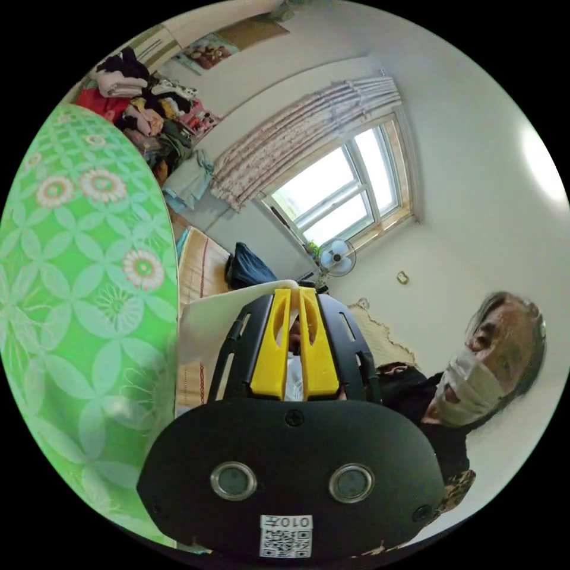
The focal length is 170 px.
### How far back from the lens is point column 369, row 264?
2.740 m

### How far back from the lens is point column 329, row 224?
2.558 m

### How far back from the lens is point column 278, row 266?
2.565 m

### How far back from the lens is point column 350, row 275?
2.862 m

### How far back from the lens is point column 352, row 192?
2.147 m

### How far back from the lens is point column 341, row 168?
1.947 m

